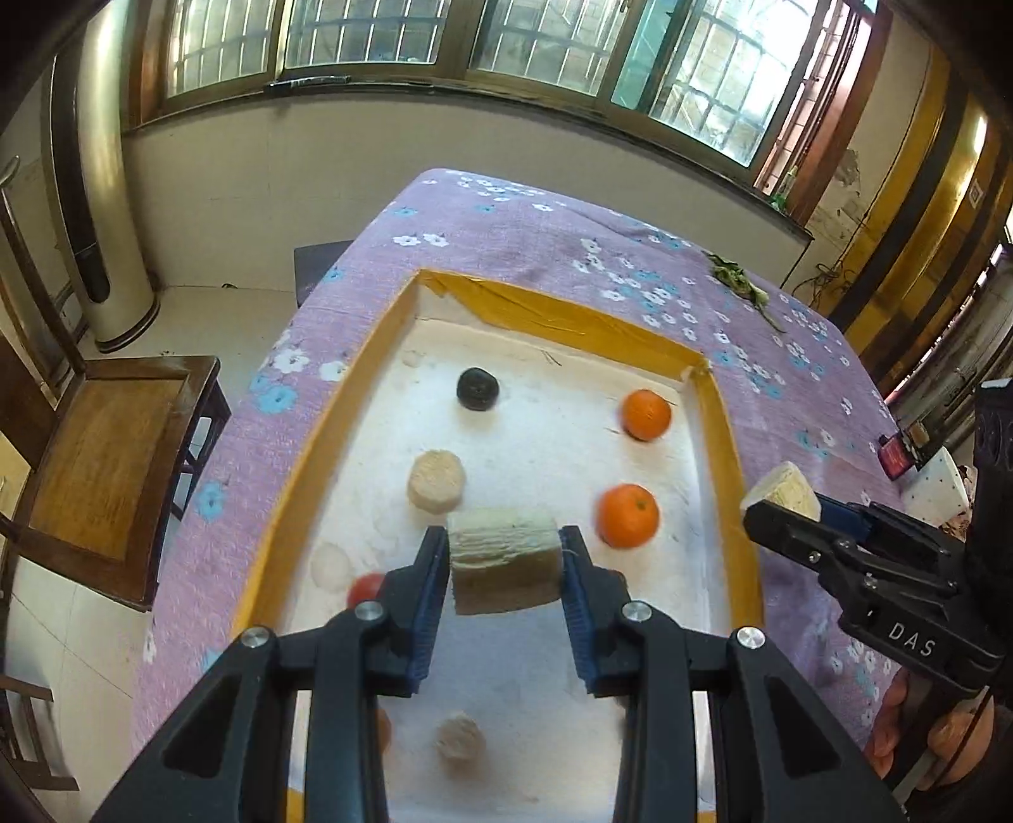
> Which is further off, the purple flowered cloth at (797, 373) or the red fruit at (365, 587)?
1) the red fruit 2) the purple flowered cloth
2)
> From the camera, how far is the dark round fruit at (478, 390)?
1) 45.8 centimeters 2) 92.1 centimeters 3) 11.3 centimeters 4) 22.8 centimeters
4)
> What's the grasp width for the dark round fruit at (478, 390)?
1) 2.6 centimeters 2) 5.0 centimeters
1)
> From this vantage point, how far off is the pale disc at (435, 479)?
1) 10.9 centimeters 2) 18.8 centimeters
2)
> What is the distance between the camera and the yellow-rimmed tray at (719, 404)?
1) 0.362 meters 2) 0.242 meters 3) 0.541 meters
2)
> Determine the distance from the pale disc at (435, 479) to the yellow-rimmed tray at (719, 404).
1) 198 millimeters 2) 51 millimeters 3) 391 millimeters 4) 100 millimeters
1)
